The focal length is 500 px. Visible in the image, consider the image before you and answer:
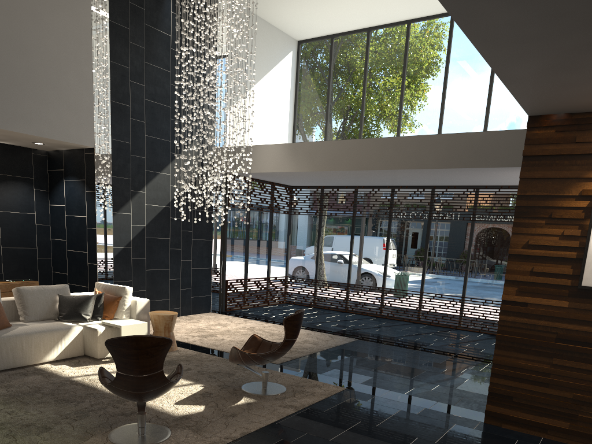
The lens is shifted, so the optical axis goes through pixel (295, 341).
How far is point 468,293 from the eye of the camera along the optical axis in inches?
391

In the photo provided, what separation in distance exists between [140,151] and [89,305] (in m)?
3.24

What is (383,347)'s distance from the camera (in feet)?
26.4

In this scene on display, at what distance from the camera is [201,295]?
10020 mm

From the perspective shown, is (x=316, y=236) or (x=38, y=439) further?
(x=316, y=236)

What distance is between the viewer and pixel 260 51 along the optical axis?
10260 millimetres

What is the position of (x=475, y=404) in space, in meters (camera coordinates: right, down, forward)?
(1.95, 0.68, 5.42)

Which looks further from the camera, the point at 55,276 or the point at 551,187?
the point at 55,276

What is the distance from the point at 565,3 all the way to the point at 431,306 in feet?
26.9

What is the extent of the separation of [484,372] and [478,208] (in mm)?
4158

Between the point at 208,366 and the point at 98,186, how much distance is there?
3686mm

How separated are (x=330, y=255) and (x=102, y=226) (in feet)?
17.4

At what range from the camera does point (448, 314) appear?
33.2ft

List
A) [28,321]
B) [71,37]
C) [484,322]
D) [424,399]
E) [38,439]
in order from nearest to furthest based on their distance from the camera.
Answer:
1. [38,439]
2. [424,399]
3. [28,321]
4. [71,37]
5. [484,322]

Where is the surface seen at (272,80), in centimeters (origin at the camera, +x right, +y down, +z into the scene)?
(-50, -563, 1072)

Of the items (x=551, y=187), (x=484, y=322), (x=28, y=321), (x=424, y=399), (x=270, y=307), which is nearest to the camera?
(x=551, y=187)

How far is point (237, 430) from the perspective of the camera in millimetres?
4306

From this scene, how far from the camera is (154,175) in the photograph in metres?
8.59

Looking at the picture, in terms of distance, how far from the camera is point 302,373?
621cm

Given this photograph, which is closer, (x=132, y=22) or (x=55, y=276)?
(x=132, y=22)

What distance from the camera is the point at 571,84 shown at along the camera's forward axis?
134 inches

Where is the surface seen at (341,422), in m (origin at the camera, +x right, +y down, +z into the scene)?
(0.43, 0.76, 4.65)

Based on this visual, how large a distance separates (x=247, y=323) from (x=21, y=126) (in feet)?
15.1
